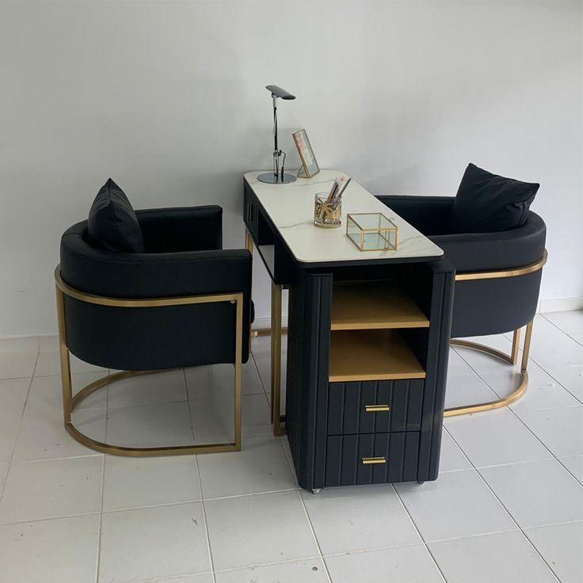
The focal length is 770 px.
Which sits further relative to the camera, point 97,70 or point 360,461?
point 97,70

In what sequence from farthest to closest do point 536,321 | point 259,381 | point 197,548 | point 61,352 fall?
1. point 536,321
2. point 259,381
3. point 61,352
4. point 197,548

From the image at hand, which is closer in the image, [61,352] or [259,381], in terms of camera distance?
[61,352]

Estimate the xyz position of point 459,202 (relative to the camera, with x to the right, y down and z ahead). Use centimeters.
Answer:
(67, -36, 309)

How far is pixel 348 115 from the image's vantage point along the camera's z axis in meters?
3.37

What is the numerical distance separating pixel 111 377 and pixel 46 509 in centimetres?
83

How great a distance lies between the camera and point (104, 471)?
254 centimetres

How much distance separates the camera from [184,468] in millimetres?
2566

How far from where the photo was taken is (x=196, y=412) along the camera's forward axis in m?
2.90

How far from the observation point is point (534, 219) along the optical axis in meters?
2.88

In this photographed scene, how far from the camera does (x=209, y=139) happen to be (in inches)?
129

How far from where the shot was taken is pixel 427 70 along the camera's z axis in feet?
11.1

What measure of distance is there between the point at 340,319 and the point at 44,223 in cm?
156

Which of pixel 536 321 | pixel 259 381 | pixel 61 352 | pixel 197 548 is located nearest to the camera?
pixel 197 548

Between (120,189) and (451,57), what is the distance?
1.60m

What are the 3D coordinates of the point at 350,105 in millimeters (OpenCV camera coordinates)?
(257, -808, 3361)

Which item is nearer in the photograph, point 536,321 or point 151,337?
point 151,337

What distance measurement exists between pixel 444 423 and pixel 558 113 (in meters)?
1.64

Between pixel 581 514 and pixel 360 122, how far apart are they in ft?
6.08

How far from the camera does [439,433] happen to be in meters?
2.43

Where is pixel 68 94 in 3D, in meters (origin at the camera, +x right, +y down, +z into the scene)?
(-0.90, -0.79, 3.10)

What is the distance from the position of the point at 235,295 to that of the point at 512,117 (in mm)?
1777

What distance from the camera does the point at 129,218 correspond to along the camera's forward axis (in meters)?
2.50
